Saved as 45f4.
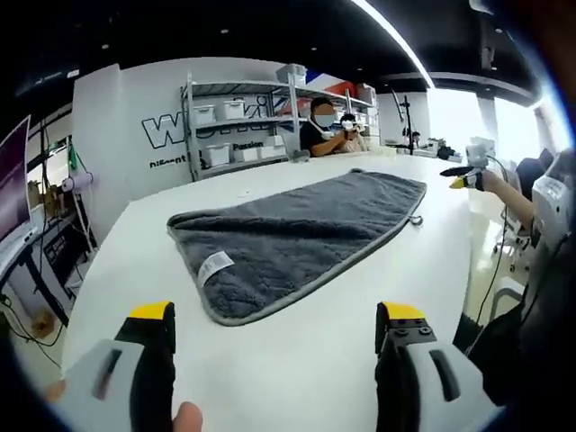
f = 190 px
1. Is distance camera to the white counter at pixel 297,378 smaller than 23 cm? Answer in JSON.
{"value": true}
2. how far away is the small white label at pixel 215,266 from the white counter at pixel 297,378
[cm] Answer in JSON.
{"value_cm": 15.5}
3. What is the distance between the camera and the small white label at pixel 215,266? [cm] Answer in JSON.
{"value_cm": 21.4}
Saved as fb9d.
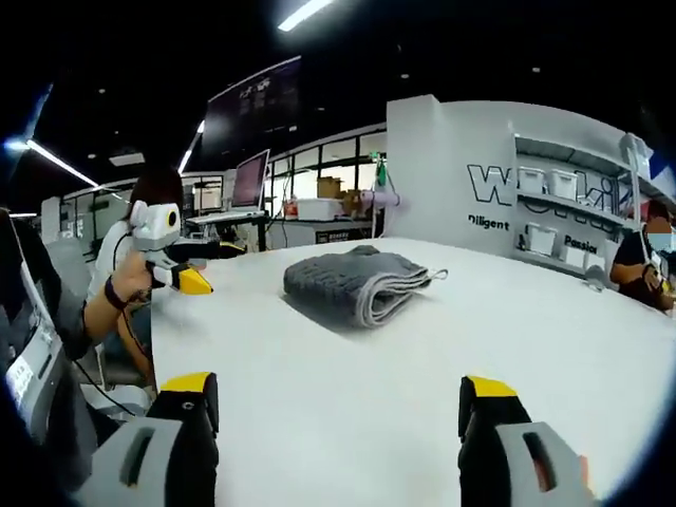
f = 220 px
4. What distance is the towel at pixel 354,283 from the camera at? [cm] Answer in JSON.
{"value_cm": 26.2}
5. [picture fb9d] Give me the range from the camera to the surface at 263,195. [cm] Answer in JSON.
{"value_cm": 75.9}
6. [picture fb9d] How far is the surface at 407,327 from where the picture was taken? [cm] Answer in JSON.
{"value_cm": 27.7}
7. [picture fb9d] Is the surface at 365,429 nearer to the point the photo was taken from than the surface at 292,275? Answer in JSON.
{"value": true}
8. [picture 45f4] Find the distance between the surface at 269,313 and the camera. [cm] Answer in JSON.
{"value_cm": 17.3}
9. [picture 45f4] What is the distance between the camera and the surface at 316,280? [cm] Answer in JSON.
{"value_cm": 19.8}
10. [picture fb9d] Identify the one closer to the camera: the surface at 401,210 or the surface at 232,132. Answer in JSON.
{"value": "surface at 232,132"}
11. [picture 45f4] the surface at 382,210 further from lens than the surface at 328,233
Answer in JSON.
{"value": true}
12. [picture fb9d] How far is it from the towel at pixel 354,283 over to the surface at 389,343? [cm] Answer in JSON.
{"value_cm": 8.2}
